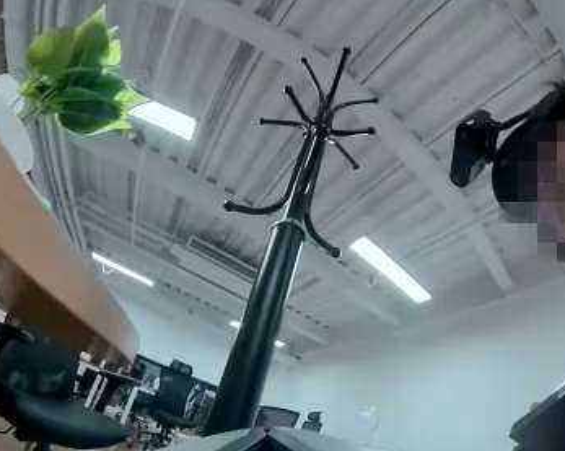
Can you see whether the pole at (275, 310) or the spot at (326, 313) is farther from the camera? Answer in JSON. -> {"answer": "spot at (326, 313)"}
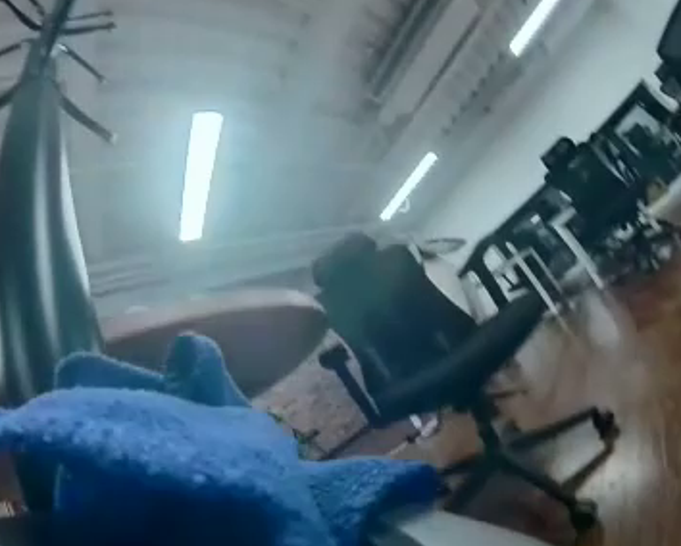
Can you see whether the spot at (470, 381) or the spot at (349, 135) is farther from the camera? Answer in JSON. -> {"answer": "spot at (349, 135)"}
